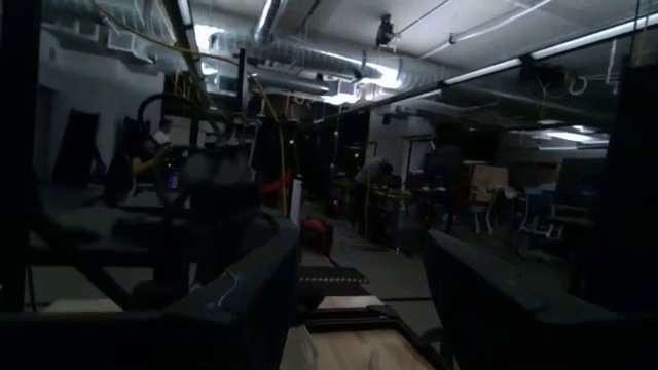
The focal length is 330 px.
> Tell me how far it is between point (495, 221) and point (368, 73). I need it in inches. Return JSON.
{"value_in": 112.3}
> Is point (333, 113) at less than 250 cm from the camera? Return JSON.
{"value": false}
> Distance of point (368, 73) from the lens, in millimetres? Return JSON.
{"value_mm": 4610}
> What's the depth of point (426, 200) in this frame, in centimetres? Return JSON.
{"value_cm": 492.3}
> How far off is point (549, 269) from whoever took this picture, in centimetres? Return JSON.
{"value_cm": 436.4}
